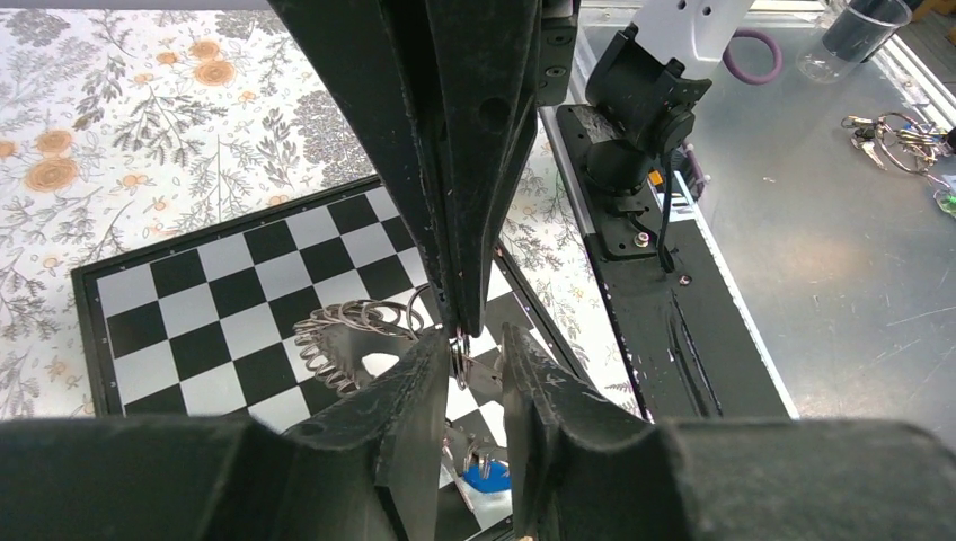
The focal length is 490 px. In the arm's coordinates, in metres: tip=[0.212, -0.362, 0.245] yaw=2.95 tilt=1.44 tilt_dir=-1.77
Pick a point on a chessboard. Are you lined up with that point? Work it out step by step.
Chessboard: pixel (194, 303)
Spot straight below the gripper: (472, 338)
Error right in the image ≈ -0.194 m
Error up in the image ≈ 0.112 m
Image right, in the arm's axes = (cos(yaw), sin(yaw)) = (cos(2.95), sin(2.95)) = (-0.982, 0.190)
Image up, in the arm's axes = (-sin(yaw), cos(yaw)) = (-0.190, -0.982)
Move = error right × image right + error up × image up = -0.194 × (-0.982, 0.190) + 0.112 × (-0.190, -0.982) = (0.169, -0.147) m
New position = tip + move = (0.212, -0.362) + (0.169, -0.147) = (0.381, -0.509) m
Length of the move = √(0.169² + (-0.147)²) = 0.224 m
Lined up (within 0.02 m)? 0.224 ≥ 0.02, so no
